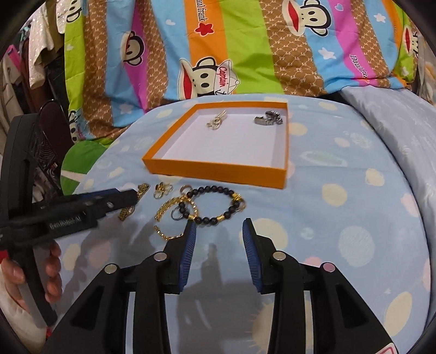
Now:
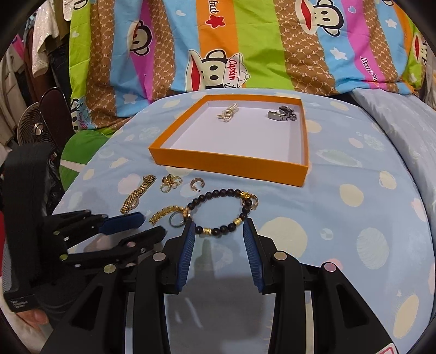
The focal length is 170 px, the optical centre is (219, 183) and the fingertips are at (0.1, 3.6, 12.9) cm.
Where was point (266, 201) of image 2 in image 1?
[250, 204]
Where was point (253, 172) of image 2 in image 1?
[237, 177]
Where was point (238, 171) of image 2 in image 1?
[223, 177]
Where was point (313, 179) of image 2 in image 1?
[296, 180]
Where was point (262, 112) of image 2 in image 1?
[250, 117]
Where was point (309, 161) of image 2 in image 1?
[292, 164]
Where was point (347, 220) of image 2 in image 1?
[329, 219]
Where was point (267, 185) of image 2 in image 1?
[250, 189]
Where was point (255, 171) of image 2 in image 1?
[238, 176]
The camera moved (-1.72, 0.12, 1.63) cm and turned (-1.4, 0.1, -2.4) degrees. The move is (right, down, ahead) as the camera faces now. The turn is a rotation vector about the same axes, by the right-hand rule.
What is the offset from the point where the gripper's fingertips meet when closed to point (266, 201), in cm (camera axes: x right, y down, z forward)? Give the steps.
Same point in image 1: (250, 204)
Lens distortion: too large to triangulate
Estimated depth ≈ 17.2 cm
Right of the camera ≈ 5.0 cm
Down from the camera ≈ 2.0 cm
From the fingertips = (right, down, depth) - fingertips = (5.0, 2.0, 17.2) - (0.1, 3.6, 12.9) = (4.9, -1.6, 4.3) cm
Would closing now pinch that exact spot? no
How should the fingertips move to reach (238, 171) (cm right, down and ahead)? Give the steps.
Same point in image 1: (223, 177)
Lens distortion: small
Without the rotation = (223, 177) rotated by (1.4, -0.1, 2.4) degrees = (223, 173)
Disparity in x = 223 - 238 = -15 px
Pixels from centre = 223 - 219 = 4 px
Depth = (focal length * move right - pixels from centre * move ahead) / disparity = (170 * (-1.72) - 4 * 1.63) / (-15) = (-292.4 - 6.52) / (-15) = -298.92 / (-15) = 19.9 cm
Right of the camera = (x - centre x) * depth / focal length = (238 - 219) * 19.9 / 170 = 2.2 cm
Down from the camera = (y - centre y) * depth / focal length = (171 - 183) * 19.9 / 170 = -1.4 cm
From the fingertips = (right, down, depth) - fingertips = (2.2, -1.4, 19.9) - (0.1, 3.6, 12.9) = (2.1, -5.0, 7.0) cm
Would closing now pinch that exact spot? no
